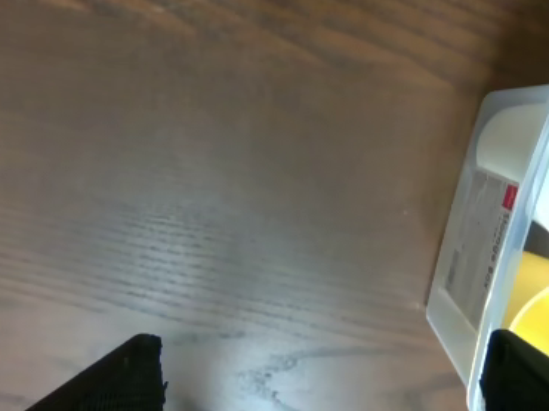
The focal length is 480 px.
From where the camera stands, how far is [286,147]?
0.970 ft

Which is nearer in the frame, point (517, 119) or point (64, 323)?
point (517, 119)

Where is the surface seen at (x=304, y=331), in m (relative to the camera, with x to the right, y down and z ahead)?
(0.021, 0.085, 0.328)

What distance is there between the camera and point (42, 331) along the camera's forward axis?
0.317 metres

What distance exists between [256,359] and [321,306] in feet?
0.188

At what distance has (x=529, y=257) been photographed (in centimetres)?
26.3

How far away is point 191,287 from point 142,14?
0.549 feet

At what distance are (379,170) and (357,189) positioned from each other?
0.061 feet

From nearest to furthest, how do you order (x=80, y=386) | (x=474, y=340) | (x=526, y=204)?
(x=80, y=386) → (x=526, y=204) → (x=474, y=340)

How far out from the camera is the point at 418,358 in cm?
33.9

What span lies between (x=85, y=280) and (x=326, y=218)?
156 millimetres

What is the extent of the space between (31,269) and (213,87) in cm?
15.8

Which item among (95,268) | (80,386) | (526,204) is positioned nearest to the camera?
(80,386)

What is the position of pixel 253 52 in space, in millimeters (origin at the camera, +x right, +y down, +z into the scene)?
(-12, -90, 280)

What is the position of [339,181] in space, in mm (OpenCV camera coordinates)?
(42, -16, 303)

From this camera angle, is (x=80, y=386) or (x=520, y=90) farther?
(x=520, y=90)

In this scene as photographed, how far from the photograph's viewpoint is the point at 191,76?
28.2 cm

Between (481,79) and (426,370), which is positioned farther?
(426,370)

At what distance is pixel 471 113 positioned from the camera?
296 mm

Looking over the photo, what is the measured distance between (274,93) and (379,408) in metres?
0.235

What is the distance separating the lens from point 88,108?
0.931 feet

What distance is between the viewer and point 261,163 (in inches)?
11.72

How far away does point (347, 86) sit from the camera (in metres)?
0.288
